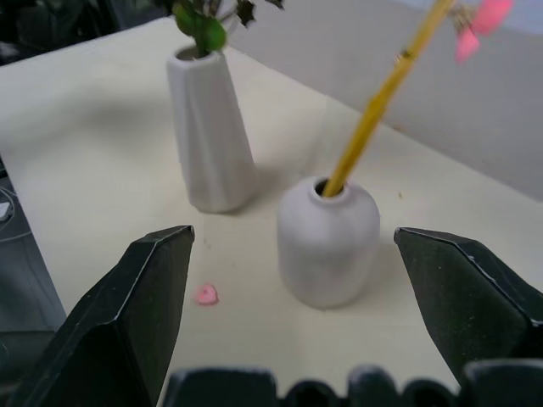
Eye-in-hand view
What width must the gripper clear to close on the tall vase at (217, 164)? No need to be exact.
Answer:
56 mm
What is the longest dimension of the tall vase at (217, 164)? No need to be exact.
Answer:
142 mm
